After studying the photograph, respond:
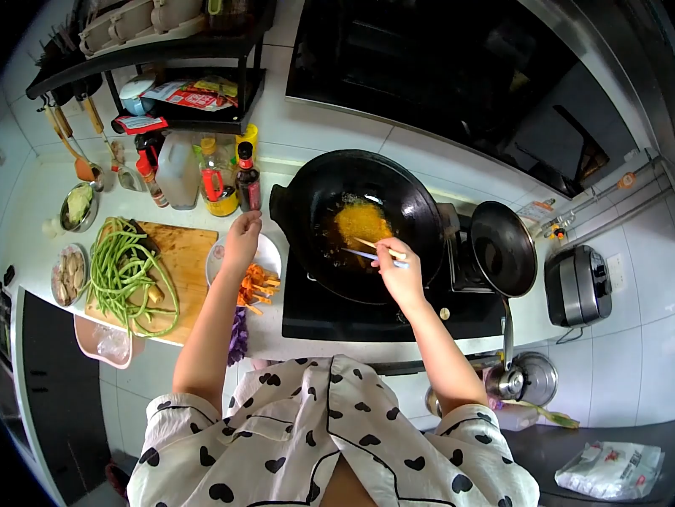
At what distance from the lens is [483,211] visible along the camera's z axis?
75.5 cm

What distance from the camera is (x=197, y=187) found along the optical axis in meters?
0.602

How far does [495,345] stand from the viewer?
0.708 meters

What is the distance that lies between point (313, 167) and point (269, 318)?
367 millimetres

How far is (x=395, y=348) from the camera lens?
652 millimetres

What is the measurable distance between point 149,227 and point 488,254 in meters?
1.011

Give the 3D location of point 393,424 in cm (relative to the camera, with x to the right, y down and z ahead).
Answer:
(6.7, 21.6, 26.8)

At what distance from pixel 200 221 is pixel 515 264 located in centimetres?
98.0

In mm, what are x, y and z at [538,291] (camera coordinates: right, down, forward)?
(851, 170, 852)

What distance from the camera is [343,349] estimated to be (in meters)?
0.616

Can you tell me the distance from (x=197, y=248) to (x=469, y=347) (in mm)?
841

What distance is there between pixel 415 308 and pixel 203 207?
606 mm

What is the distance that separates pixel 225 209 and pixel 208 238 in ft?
0.291

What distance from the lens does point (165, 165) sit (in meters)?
0.455

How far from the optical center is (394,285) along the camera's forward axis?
0.397m

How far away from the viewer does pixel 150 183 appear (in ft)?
1.840

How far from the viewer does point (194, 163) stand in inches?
22.09

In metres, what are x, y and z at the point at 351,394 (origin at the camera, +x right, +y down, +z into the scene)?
(0.018, 0.214, 0.352)
